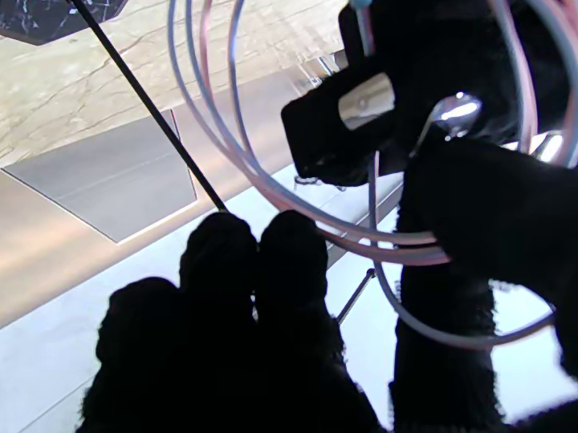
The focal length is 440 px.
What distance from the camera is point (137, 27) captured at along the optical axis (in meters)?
0.328

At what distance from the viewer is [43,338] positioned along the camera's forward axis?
434 mm

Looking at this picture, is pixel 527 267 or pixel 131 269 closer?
pixel 527 267

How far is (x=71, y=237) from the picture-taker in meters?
0.478

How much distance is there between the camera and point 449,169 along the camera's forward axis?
0.081 metres

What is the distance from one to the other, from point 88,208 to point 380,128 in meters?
0.446

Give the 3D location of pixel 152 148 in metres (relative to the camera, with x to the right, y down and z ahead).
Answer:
(-0.169, -0.086, 0.560)

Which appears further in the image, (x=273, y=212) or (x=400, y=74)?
(x=273, y=212)

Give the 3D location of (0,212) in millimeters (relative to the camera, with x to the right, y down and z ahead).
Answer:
(-276, -5, 440)

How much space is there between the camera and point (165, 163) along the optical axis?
22.24 inches

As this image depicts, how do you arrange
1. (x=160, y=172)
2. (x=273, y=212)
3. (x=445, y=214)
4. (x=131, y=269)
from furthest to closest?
(x=273, y=212) > (x=160, y=172) > (x=131, y=269) > (x=445, y=214)

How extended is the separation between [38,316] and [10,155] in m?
0.153

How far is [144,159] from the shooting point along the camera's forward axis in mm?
549

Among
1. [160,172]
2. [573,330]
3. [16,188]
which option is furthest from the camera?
[160,172]

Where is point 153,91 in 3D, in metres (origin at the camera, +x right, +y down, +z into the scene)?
(-0.138, -0.130, 0.455)

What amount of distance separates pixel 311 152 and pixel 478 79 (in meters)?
0.050

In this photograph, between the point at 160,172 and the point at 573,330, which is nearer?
the point at 573,330

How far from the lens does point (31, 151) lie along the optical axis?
429 mm

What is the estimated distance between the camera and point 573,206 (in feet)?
0.210

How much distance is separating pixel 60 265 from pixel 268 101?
16.06 inches

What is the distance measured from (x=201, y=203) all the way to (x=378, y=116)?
48.1cm

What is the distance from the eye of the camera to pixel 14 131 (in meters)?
0.370

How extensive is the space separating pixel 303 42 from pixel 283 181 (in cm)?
21.2
